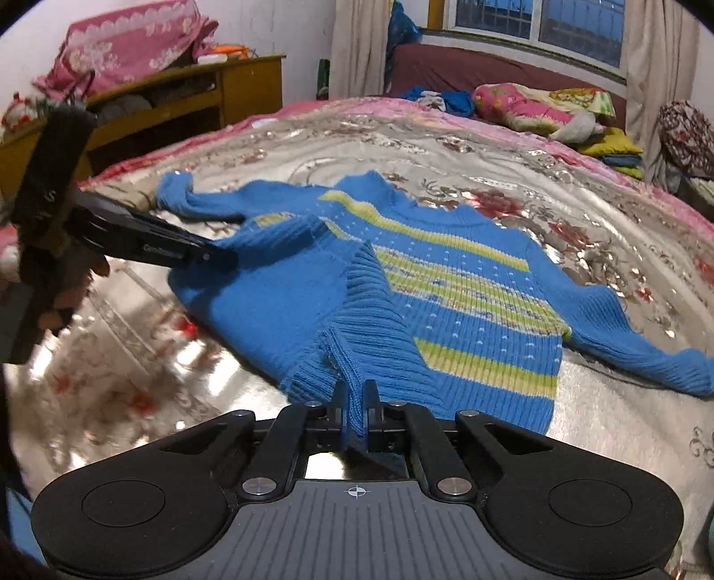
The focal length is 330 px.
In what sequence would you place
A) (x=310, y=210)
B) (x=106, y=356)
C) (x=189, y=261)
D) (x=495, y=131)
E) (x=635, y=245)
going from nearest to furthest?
(x=189, y=261), (x=106, y=356), (x=310, y=210), (x=635, y=245), (x=495, y=131)

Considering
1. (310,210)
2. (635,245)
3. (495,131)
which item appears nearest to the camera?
(310,210)

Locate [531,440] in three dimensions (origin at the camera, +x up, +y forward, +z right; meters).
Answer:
(-0.033, 0.070, 0.043)

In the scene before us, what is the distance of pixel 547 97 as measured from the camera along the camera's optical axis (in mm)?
1332

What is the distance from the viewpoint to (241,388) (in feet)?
0.74

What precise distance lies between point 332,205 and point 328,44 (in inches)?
97.02

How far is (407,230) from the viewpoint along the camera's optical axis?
0.37 m

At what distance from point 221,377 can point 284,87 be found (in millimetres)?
2367

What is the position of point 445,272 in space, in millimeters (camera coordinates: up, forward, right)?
(34, 307, 82)

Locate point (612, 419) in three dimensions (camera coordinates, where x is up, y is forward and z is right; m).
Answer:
(-0.089, 0.197, 0.202)

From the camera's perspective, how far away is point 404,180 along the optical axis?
1.647ft

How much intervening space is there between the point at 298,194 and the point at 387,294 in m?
0.24

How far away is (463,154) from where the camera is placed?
646 millimetres

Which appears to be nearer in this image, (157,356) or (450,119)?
(157,356)

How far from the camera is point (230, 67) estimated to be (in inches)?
42.29

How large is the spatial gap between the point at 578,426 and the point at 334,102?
127.0 cm

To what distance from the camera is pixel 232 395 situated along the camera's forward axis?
220mm

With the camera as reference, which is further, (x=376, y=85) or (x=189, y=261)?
(x=376, y=85)

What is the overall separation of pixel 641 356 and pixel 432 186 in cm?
39.2

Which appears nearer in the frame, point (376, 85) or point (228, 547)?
point (228, 547)

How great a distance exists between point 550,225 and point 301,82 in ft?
7.58

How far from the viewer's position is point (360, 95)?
1984 mm

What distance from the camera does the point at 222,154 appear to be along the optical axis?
617mm
